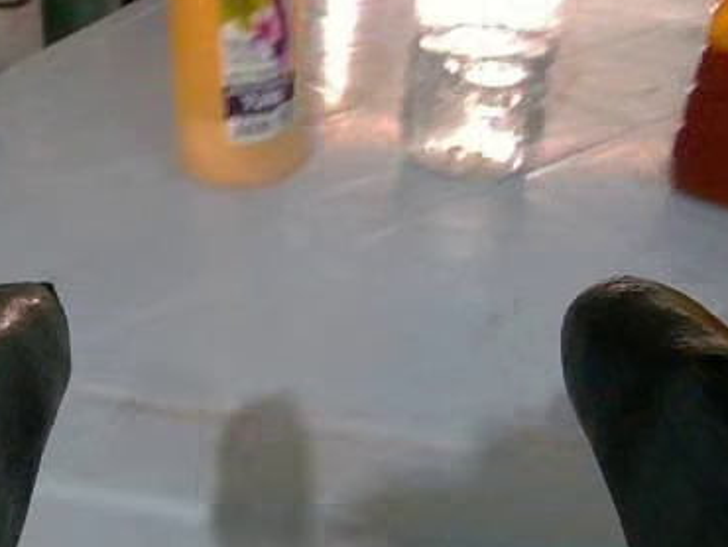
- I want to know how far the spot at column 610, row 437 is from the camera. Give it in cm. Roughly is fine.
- About 9 centimetres.
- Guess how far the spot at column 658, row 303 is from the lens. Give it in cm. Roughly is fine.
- About 9 centimetres.
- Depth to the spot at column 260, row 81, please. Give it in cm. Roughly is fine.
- About 30 centimetres.
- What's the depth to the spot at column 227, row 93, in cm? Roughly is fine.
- About 30 centimetres.
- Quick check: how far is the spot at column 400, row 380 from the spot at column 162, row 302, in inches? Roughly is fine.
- About 3 inches.
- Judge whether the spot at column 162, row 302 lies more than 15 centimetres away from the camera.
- Yes.
